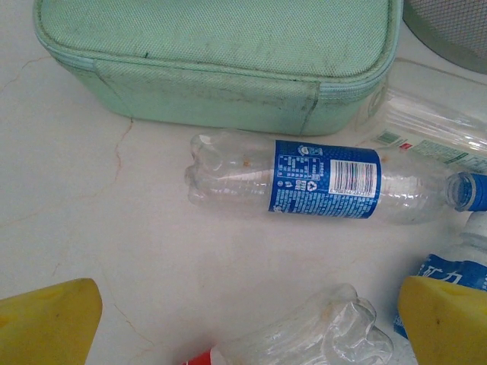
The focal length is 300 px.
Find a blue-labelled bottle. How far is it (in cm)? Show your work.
Location: (244, 170)
Edge pixels: (333, 216), (341, 147)
Apparent size = sqrt((341 - 333)^2 + (216 - 147)^2) = 69 px
Actual size ≈ 5.2 cm
Depth = focal length * actual size / apparent size = 300 * 5.2 / 69 = 22.6 cm
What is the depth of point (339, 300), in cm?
20.2
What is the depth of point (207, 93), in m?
0.214
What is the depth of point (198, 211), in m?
0.265
